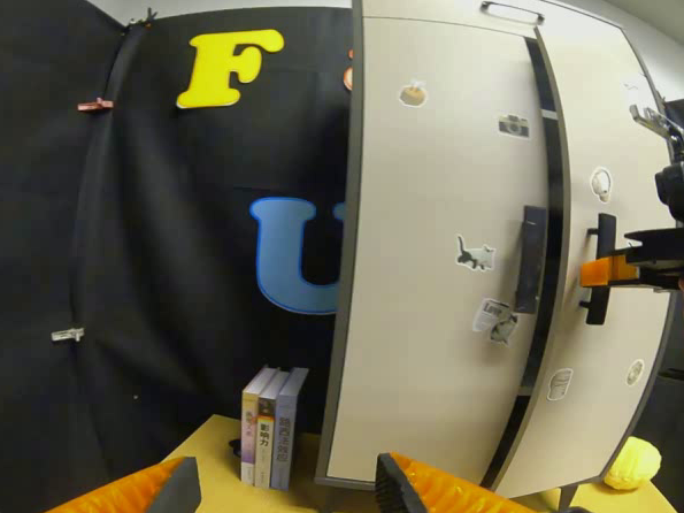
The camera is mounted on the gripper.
how far away is the point at (x=271, y=244) from the camera in this shot
Maybe 34.2 inches.
Quick one: depth of the black vertical handle seen at (x=531, y=259)?
It's roughly 15.9 inches from the lens.
Give me the range from the camera to the point at (x=217, y=262).
Somewhere near 34.4 inches.
Which one's further back, the point at (x=507, y=505) or the point at (x=104, y=400)?
I'd go with the point at (x=104, y=400).
Guess how far the point at (x=290, y=43) is from the lens.
That's 33.6 inches.
From the camera, how far is the point at (x=327, y=205)?
Its depth is about 33.8 inches.
